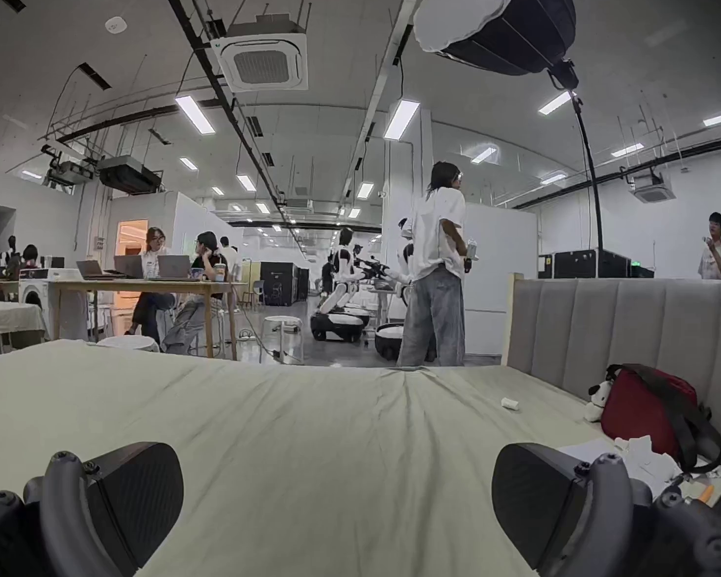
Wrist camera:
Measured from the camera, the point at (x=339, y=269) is 12.0 ft away.
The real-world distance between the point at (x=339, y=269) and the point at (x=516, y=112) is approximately 18.6 ft.
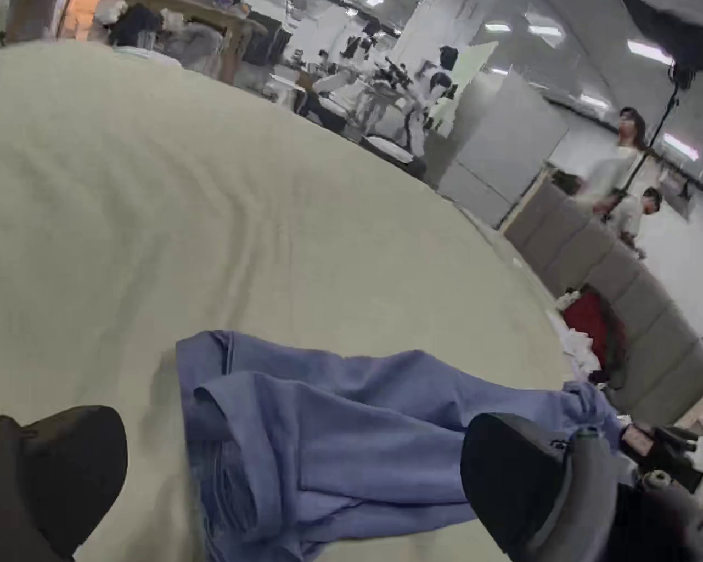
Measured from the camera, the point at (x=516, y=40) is 19.4 ft away.
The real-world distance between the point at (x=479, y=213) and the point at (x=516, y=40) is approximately 21.7 ft.
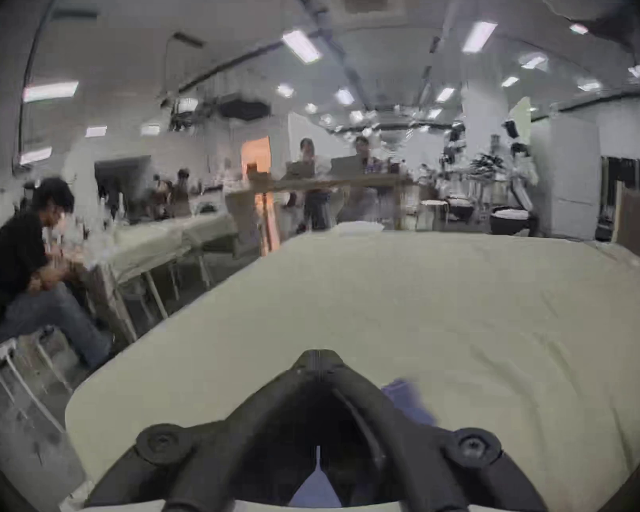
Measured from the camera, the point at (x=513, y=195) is 7.4 ft away.
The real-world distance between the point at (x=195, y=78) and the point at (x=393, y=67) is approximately 20.7 ft.
